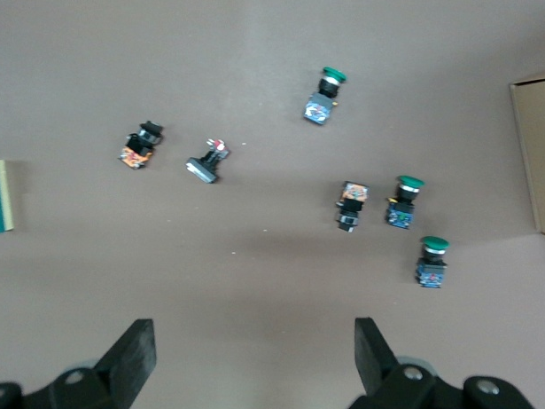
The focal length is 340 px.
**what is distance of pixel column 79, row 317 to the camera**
Approximately 62.8 cm.

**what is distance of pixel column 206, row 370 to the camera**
Approximately 63.5 cm.

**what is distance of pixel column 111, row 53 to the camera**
Approximately 53.0 cm.

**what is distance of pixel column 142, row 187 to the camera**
Approximately 57.0 cm.

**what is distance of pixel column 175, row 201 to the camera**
Approximately 57.2 cm.

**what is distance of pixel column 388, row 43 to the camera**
Approximately 50.4 cm.

